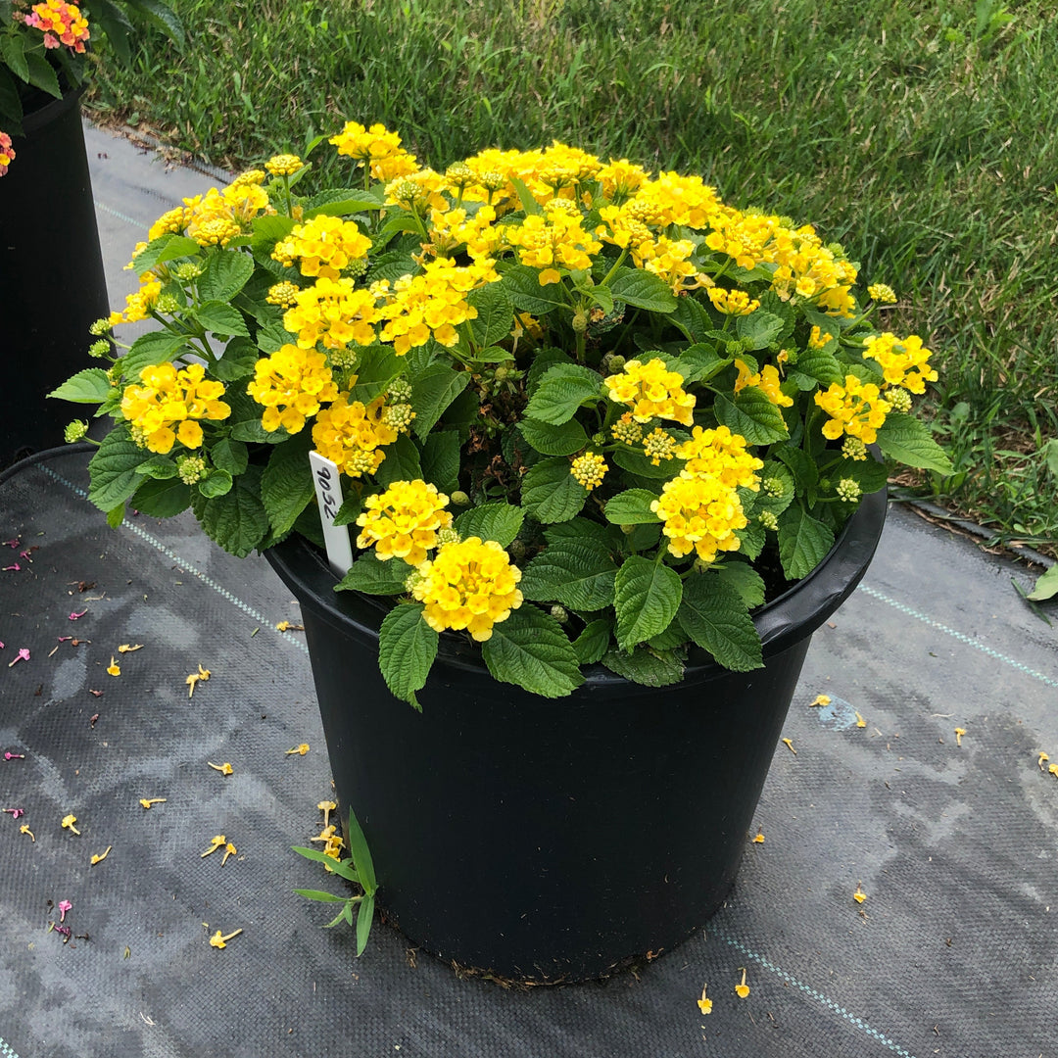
Input: longest dimension the yellow lantana plant at pixel (510, 401)
Output: 39 centimetres.
Input: For the log: distance between the white plastic plant label at pixel (330, 513) and the yellow lantana plant at pixel (510, 401)?
Output: 11 centimetres.
